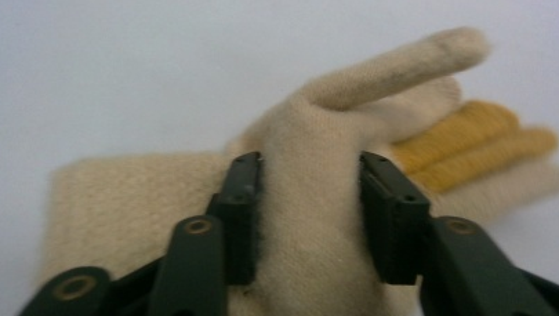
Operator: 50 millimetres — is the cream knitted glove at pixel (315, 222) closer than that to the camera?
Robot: no
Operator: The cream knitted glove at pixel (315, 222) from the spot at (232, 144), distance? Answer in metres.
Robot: 0.046 metres or so.
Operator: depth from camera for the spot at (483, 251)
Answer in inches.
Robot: It's 2.5 inches away.
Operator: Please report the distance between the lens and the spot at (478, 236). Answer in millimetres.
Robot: 68 millimetres or so.
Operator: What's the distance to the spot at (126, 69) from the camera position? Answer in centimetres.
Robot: It's 13.8 centimetres away.
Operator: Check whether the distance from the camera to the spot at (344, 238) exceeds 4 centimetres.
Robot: yes
